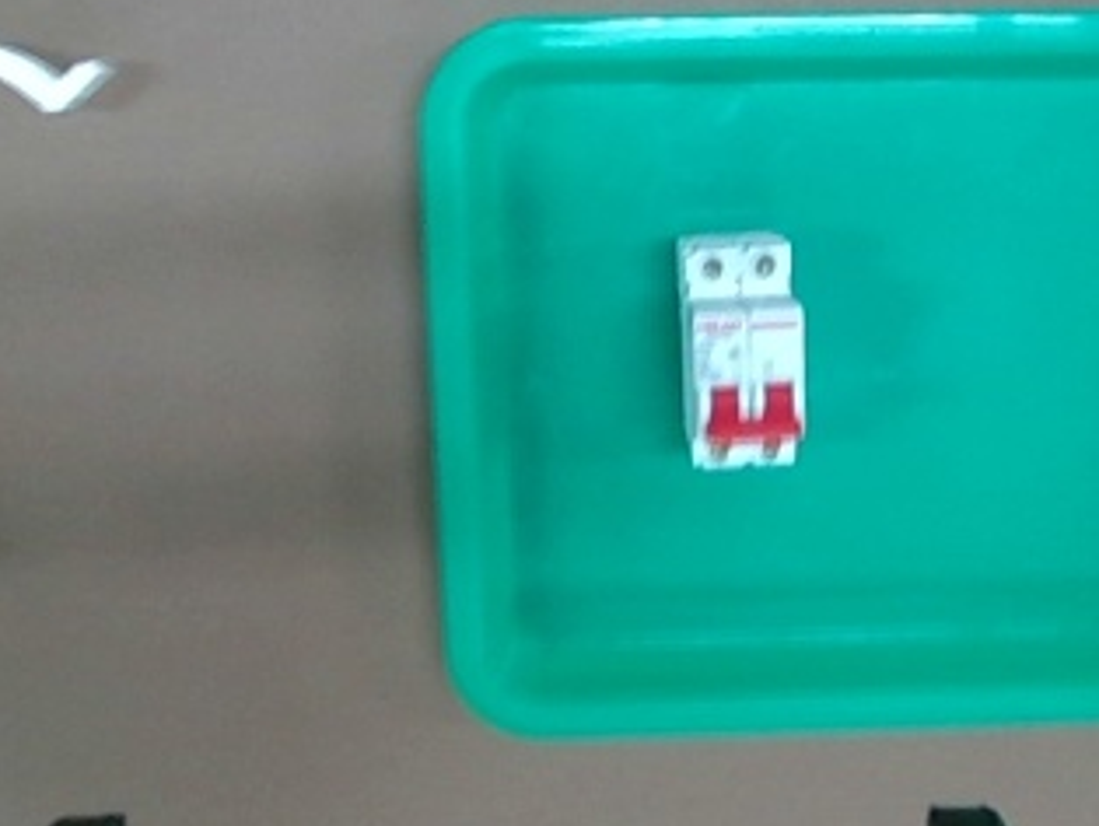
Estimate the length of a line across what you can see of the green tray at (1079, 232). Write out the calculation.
Actual size ~ 26.3 cm
Edges: (901, 14), (913, 724)
Apparent size = sqrt((913 - 901)**2 + (724 - 14)**2) = 710 px
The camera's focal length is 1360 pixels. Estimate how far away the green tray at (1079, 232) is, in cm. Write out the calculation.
Distance = focal length * actual size / apparent size = 1360 * 26.3 / 710 = 50.4 cm
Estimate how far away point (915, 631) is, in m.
0.53
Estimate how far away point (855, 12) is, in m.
0.47
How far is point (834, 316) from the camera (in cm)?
49.9
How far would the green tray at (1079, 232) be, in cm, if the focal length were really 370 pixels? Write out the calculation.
Distance = focal length * actual size / apparent size = 370 * 26.3 / 710 = 13.7 cm
